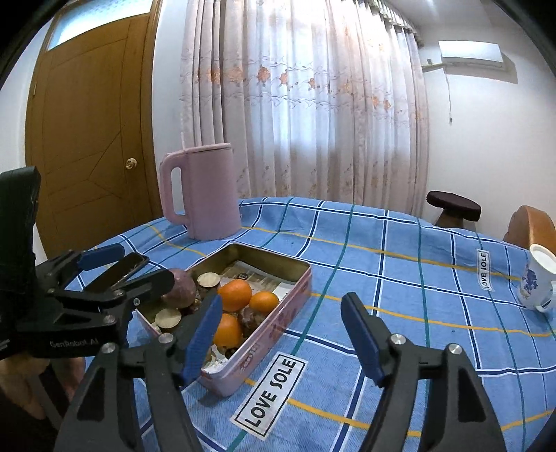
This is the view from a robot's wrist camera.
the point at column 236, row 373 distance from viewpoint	16.1 cm
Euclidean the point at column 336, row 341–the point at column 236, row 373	11.9 cm
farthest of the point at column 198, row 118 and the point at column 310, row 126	the point at column 310, row 126
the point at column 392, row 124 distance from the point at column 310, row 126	96.0 cm
